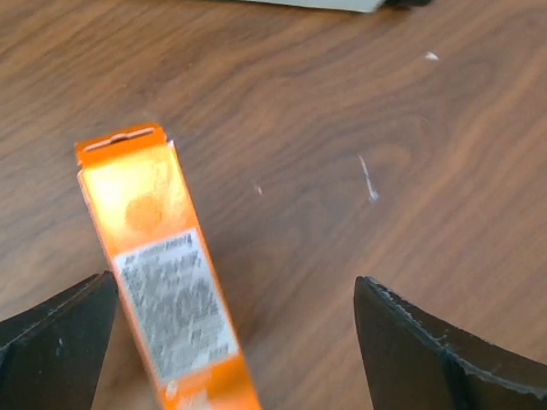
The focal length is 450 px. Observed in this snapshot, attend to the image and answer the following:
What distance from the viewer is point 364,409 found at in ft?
0.777

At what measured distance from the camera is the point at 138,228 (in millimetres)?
172

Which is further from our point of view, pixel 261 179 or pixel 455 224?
pixel 455 224

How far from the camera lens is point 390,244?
246mm

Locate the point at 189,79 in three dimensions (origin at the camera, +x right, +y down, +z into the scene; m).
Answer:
(-0.040, -0.060, 0.215)

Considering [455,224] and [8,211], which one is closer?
[8,211]

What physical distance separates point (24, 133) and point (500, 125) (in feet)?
0.844

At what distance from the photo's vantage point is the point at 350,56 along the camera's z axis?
243 mm

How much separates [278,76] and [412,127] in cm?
8.2

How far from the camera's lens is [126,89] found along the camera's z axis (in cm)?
20.5

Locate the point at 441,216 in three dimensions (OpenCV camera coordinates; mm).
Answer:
(95, 7, 257)

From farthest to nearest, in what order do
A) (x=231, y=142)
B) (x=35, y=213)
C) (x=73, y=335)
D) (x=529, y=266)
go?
1. (x=529, y=266)
2. (x=231, y=142)
3. (x=35, y=213)
4. (x=73, y=335)

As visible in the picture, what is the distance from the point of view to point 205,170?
0.215 metres

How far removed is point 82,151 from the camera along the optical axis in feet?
0.575

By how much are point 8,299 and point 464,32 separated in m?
0.278

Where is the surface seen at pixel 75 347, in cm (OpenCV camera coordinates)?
(-5.0, 3.6, 11.1)

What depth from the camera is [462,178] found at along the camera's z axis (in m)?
0.263

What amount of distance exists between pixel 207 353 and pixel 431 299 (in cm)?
13.7

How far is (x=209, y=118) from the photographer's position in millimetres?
217

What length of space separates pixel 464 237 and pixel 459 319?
1.85 inches

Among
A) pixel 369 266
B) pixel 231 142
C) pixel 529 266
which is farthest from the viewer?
pixel 529 266

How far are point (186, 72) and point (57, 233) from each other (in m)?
0.095

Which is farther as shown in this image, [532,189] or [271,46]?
[532,189]
